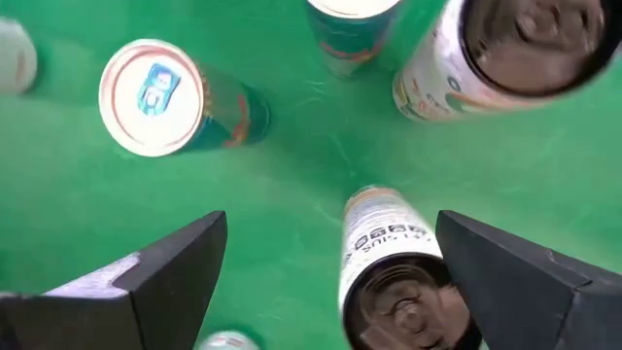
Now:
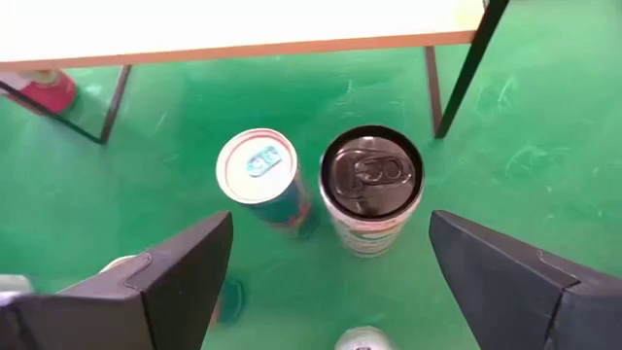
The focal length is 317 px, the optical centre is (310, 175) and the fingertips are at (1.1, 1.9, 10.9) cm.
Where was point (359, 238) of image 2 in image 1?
[447, 106]
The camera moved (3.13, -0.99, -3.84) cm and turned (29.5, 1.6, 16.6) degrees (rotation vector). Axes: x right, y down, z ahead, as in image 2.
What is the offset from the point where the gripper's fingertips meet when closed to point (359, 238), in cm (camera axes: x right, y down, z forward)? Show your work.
Match in image 1: (447, 106)
Lens distortion: small
With the camera's turn undone = (447, 106) rotated by (-29.5, -1.6, -16.6) degrees = (434, 235)
Shift in x = 434 - 359 = 75 px
Pixels from centre = 434 - 310 = 124 px
Depth = (focal length * move right - pixels from centre * move ahead) / shift = (317 * 3.13 - 124 * (-3.84)) / 75 = (992.21 - (-476.16)) / 75 = 1468.37 / 75 = 19.6 cm
Right of the camera = (x - centre x) * depth / focal length = (359 - 310) * 19.6 / 317 = 3.0 cm
Down from the camera = (y - centre y) * depth / focal length = (238 - 175) * 19.6 / 317 = 3.9 cm
From the fingertips = (right, down, depth) - fingertips = (3.0, 3.9, 19.6) - (1.1, 1.9, 10.9) = (1.9, 2.0, 8.7) cm
Between the fingers? no
